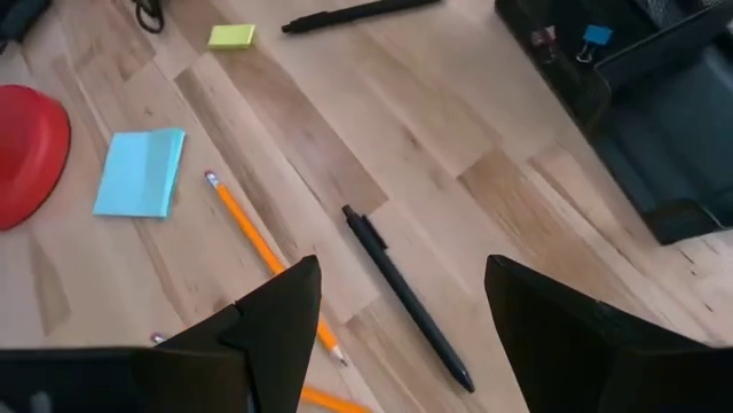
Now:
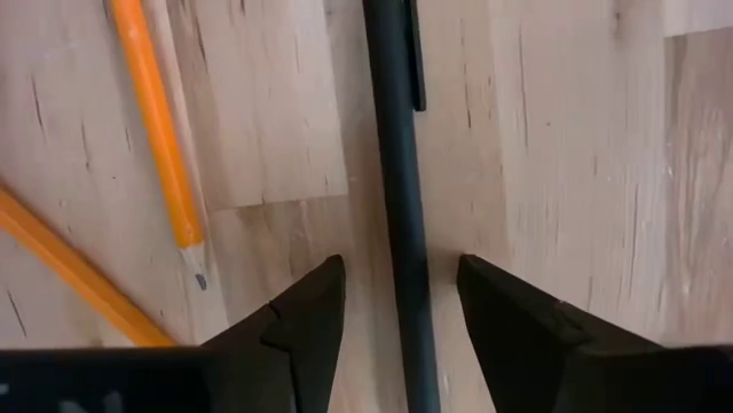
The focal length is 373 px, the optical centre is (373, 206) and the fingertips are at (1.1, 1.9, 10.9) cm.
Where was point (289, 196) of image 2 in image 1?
[361, 308]
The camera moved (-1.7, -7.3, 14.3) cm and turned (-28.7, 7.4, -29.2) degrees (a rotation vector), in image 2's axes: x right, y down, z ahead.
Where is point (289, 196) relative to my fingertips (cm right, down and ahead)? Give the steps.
Match in image 1: (361, 308)
Lens distortion: small
Without the rotation = (361, 308) rotated by (28.7, -7.4, 29.2) degrees = (312, 93)
Shift in y = 93 - 196 = -103 px
Pixels from centre = 93 - 206 = -113 px
Depth = (focal length * move down - pixels from centre * move ahead) / shift = (373 * (-7.3) - (-113) * 14.3) / (-103) = (-2722.9 - (-1615.9)) / (-103) = -1107 / (-103) = 10.7 cm
Right of the camera = (x - centre x) * depth / focal length = (289 - 373) * 10.7 / 373 = -2.4 cm
Down from the camera = (y - centre y) * depth / focal length = (196 - 206) * 10.7 / 373 = -0.3 cm
From the fingertips = (right, down, depth) - fingertips = (-2.4, -0.3, 10.7) - (1.1, 1.9, 10.9) = (-3.5, -2.2, -0.2) cm
Is that point where the fingertips would close? no
